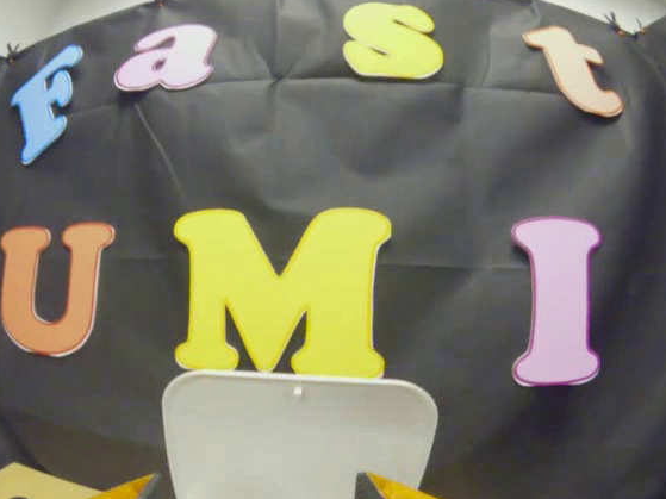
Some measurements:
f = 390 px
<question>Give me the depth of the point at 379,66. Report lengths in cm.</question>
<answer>64.2</answer>
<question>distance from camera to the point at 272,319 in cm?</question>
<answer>58.7</answer>
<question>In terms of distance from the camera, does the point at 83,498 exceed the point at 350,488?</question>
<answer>Yes.</answer>
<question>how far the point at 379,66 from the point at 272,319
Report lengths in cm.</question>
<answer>56.3</answer>
